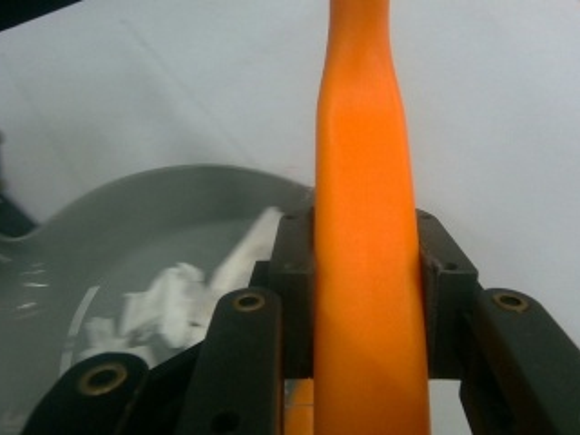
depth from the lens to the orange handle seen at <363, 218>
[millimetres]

roughly 87 millimetres

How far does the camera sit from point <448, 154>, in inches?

roughly 9.4 inches

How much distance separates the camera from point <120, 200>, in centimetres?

roughly 23.3 centimetres

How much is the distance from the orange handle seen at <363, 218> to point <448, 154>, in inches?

roughly 7.0 inches

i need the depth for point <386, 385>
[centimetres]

roughly 7.2 centimetres

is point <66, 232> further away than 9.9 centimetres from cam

yes

